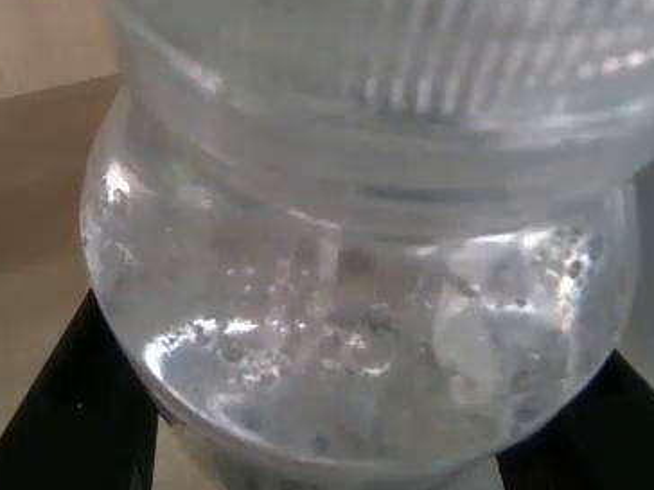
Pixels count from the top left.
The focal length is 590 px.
Please tell me the depth of the spot at (x=54, y=225) as seen from the camera. In inches, please. Answer: 21.0 inches
From where the camera is, is the spot at (x=31, y=20) the more distant one compared to the spot at (x=72, y=119)? Answer: no
How far is the spot at (x=78, y=173) to the spot at (x=31, y=20)? In inches, please. Answer: 5.7 inches
Need depth of the spot at (x=45, y=83) from the camera. In inches, please. Answer: 21.8 inches
What's the depth to the spot at (x=15, y=58)? In inches, please. Answer: 20.5 inches
What's the additional depth of the spot at (x=78, y=173) compared with the spot at (x=33, y=341)? In inches, please. Answer: 3.4 inches
How far does the spot at (x=33, y=341) sit from the spot at (x=72, y=119)? In inches, please. Answer: 9.7 inches
